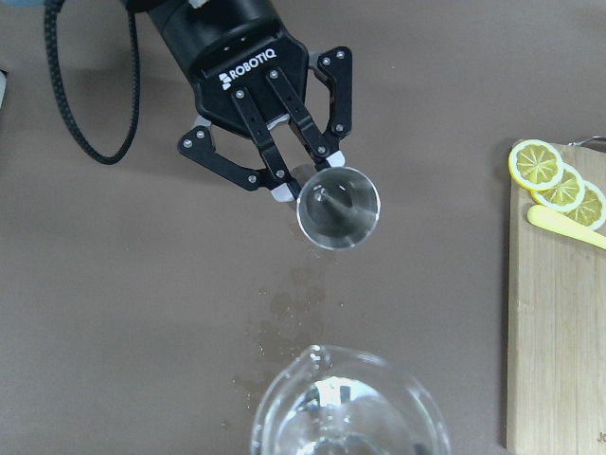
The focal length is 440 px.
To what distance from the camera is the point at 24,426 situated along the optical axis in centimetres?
41.9

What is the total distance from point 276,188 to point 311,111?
9.19 inches

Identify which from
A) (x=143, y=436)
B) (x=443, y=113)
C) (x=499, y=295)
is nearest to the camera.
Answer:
(x=143, y=436)

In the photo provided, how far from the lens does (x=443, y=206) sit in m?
0.487

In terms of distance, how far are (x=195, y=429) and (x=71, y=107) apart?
1.205 feet

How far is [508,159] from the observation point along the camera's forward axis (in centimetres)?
48.1

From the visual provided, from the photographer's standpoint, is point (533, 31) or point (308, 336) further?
point (533, 31)

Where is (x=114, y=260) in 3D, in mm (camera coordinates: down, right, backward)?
(35, -197, -454)

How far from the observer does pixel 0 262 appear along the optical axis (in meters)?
0.447

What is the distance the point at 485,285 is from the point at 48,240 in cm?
46.4

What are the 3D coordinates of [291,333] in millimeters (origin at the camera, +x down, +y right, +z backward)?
(110, -13, -452)

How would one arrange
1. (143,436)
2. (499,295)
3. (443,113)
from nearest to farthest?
(143,436) < (499,295) < (443,113)

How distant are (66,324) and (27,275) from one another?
0.066 metres

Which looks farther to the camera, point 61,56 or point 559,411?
point 61,56

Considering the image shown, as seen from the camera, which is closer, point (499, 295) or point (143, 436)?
point (143, 436)

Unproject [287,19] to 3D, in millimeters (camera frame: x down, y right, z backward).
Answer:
(-245, -20, -520)

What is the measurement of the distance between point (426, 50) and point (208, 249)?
1.135 feet

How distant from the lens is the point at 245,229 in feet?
1.539

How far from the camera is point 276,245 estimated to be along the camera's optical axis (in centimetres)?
46.8

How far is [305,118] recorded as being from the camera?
27.9cm

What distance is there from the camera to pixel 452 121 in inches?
19.97

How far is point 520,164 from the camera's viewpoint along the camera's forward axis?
1.566 ft

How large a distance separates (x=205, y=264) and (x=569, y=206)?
0.391m
